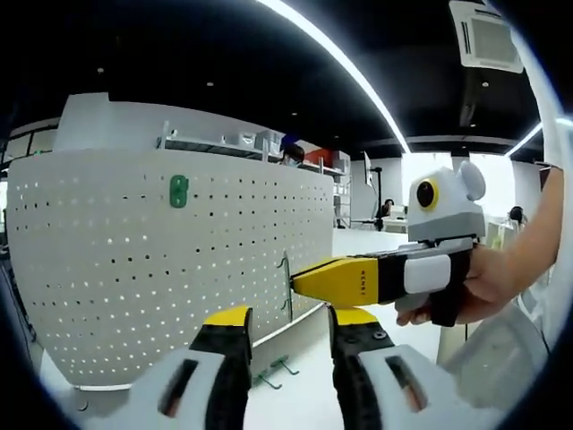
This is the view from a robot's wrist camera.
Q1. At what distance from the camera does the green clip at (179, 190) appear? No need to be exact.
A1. The green clip at (179, 190) sits about 22 centimeters away.

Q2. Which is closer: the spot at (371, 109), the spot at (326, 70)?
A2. Closer: the spot at (326, 70)

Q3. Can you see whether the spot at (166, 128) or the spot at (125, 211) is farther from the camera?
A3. The spot at (166, 128), it's more distant.

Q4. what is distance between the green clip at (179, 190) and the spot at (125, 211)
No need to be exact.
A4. 8 centimeters

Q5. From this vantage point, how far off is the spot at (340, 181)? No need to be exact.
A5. Roughly 454 centimeters.

